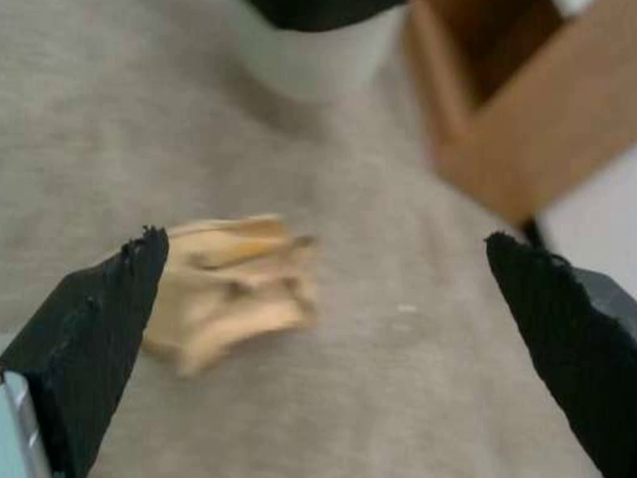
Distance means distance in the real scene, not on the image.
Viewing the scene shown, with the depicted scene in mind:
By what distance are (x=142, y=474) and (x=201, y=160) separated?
25.4cm

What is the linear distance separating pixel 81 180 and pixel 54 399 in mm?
328

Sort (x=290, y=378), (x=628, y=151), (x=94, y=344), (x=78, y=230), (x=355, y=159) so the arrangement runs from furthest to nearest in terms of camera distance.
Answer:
1. (x=628, y=151)
2. (x=355, y=159)
3. (x=290, y=378)
4. (x=78, y=230)
5. (x=94, y=344)

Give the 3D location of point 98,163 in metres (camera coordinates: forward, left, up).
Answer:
(0.360, 0.207, 0.053)

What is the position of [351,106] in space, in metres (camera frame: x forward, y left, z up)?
(0.731, -0.059, 0.182)

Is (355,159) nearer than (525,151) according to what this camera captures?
Yes

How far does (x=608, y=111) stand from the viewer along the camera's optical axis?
2.518ft

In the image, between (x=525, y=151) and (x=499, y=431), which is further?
(x=525, y=151)

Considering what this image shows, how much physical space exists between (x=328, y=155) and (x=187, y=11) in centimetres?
25.2

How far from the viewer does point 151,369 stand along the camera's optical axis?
12.59 inches

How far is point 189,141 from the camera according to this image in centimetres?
44.5

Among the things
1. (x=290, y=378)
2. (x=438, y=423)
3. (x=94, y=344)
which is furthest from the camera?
(x=438, y=423)

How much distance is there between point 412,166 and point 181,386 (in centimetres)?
58.7

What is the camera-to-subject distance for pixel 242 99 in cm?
53.6

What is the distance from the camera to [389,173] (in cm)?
72.1

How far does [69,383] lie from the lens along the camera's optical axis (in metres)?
0.07

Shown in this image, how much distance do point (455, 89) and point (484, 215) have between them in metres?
0.22

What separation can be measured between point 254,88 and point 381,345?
31.9cm

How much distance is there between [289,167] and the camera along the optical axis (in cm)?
54.3

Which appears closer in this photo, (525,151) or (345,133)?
(345,133)

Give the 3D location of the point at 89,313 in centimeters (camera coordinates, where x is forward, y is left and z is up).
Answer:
(7.8, 4.7, -1.1)

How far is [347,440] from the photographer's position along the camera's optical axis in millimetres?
424

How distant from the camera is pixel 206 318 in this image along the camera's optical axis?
33.5 centimetres
